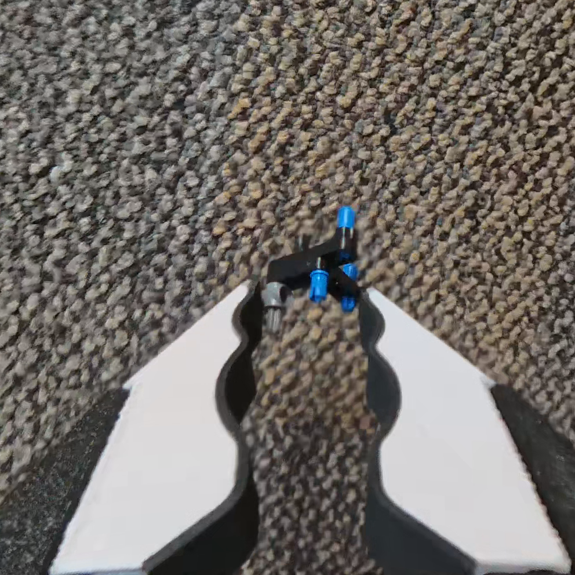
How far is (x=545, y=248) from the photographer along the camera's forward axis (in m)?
0.190

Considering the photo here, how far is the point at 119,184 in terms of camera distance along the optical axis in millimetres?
176

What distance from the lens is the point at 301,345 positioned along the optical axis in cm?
18.4

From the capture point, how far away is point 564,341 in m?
0.192

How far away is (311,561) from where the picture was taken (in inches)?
7.38

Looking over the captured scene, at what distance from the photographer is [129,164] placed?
176 millimetres

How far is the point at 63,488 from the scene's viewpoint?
0.236ft

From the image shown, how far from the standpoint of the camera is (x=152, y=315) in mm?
180

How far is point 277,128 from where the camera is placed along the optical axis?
0.591ft
